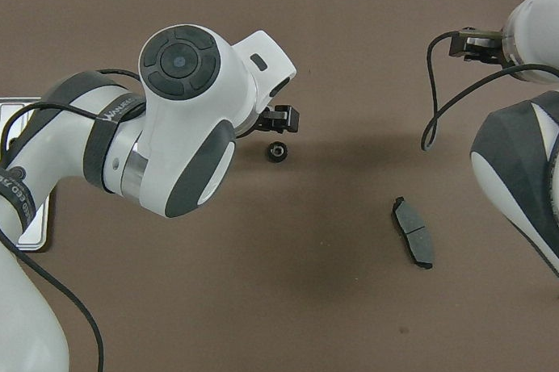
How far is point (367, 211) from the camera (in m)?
0.870
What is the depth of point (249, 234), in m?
0.863
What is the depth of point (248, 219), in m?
0.867
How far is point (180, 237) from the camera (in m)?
0.863
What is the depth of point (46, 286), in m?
0.847
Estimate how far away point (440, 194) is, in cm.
88.6
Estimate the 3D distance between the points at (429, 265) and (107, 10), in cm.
66.6
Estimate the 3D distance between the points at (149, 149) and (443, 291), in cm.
54.0
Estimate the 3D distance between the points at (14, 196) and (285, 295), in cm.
47.7
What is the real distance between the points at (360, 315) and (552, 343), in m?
0.297
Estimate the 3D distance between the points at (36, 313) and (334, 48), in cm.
64.3
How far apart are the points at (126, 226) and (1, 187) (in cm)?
41.1
